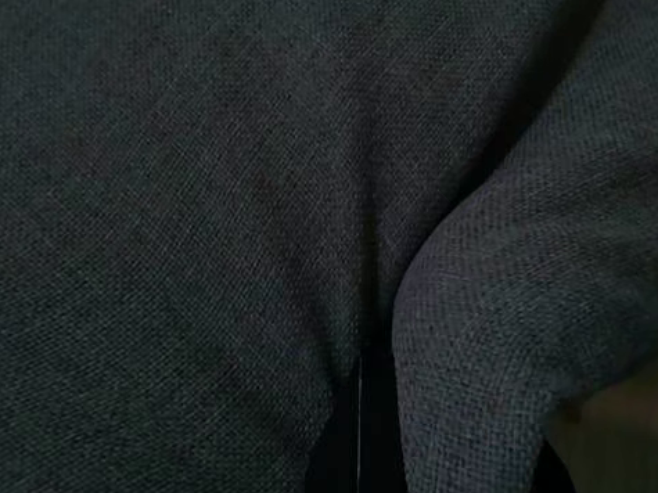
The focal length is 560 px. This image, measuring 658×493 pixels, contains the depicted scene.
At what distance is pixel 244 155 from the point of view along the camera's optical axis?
3.78 inches

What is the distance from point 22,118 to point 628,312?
10.0 centimetres

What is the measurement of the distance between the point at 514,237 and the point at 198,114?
2.19 inches

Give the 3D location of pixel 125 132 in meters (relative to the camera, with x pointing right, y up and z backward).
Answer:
(-0.033, 0.019, -0.096)

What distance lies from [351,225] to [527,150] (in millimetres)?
32

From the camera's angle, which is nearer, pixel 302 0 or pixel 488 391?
pixel 488 391

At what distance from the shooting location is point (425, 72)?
97mm

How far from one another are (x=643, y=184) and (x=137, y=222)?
0.08 meters

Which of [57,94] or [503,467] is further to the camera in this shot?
[57,94]

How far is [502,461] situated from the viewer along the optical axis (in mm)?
60

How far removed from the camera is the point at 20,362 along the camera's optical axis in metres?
0.08

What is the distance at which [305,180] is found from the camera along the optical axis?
0.10 meters

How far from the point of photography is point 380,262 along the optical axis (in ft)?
0.31

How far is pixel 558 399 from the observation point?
0.07 m

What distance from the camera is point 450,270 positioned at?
0.266ft

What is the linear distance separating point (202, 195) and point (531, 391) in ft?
0.19

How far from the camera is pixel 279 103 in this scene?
0.320 feet

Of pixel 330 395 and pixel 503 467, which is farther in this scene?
pixel 330 395

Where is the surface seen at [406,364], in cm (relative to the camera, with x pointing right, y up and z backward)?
(1.1, -1.6, -7.5)

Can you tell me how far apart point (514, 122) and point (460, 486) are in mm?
65

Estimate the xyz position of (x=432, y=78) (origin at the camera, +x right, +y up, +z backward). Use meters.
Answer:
(0.018, 0.029, -0.097)
